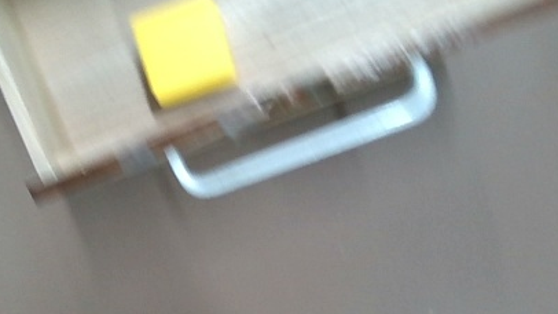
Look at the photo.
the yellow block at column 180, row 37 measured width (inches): 1.9
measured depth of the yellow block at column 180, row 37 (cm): 30.0
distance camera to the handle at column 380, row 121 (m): 0.355
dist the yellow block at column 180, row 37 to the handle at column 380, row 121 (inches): 5.7
